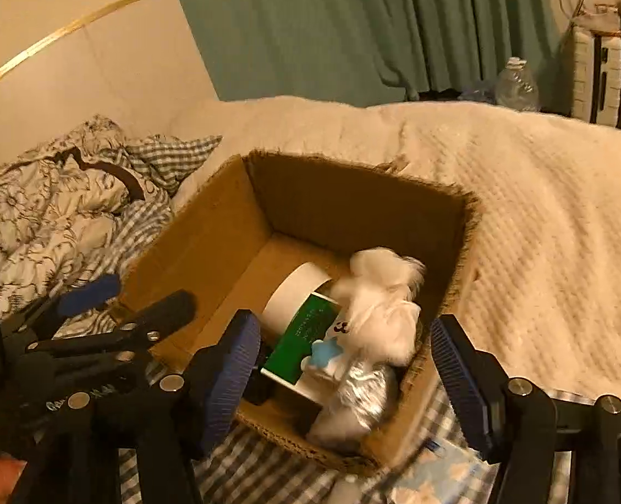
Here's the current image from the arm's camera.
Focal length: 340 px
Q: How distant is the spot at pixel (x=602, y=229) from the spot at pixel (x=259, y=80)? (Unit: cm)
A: That's roughly 122.7 centimetres.
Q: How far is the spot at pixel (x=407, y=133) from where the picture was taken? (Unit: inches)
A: That's 20.4 inches.
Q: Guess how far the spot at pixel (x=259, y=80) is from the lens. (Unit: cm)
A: Depth: 118.0 centimetres.
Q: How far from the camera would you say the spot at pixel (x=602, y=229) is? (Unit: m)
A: It's 0.275 metres away.
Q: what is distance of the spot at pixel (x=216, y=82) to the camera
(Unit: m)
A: It's about 1.033 metres away.
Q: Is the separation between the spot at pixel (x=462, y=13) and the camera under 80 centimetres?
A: no
